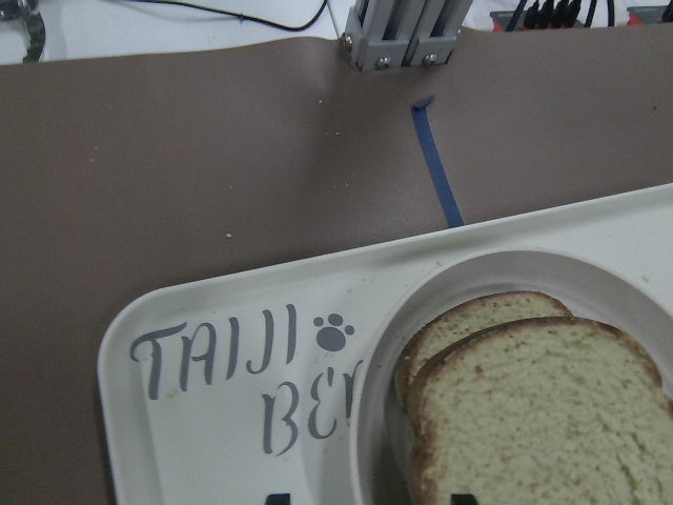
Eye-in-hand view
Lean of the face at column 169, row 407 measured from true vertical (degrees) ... 89
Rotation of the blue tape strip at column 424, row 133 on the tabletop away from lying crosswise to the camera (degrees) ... 81
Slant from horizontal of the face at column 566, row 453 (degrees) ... 5
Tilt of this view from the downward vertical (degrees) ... 25
